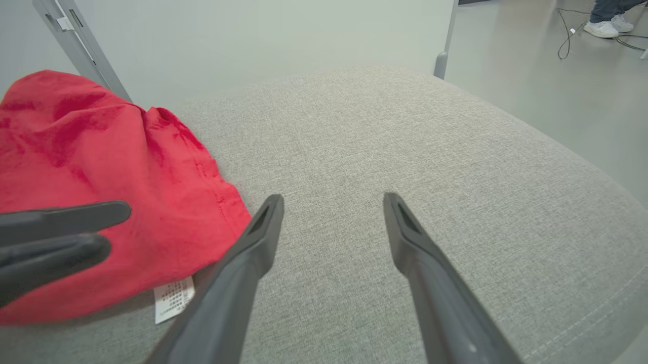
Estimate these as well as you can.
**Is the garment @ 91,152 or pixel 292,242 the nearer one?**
The nearer one is pixel 292,242.

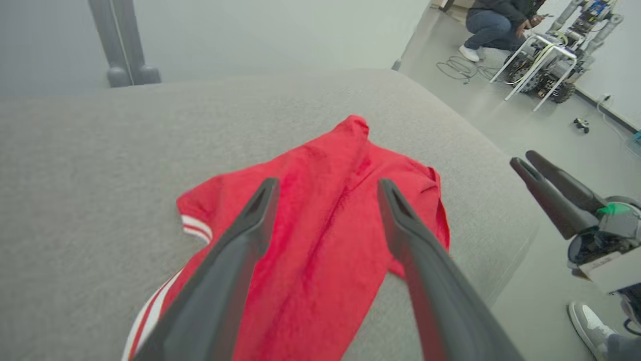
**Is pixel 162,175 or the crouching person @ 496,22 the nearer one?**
The nearer one is pixel 162,175.

